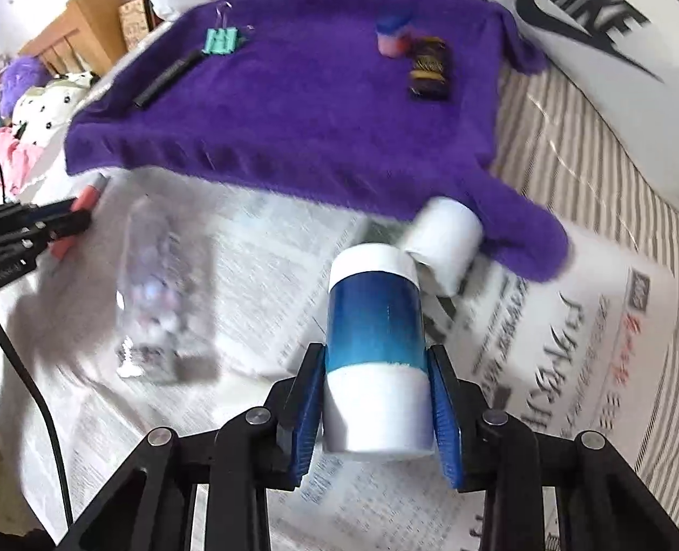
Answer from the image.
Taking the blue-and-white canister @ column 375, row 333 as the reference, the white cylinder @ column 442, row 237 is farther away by one inch.
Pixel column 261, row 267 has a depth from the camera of seven inches.
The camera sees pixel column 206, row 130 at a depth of six inches.
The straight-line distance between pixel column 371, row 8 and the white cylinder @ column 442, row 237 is nine inches.
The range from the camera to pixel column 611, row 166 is six inches.
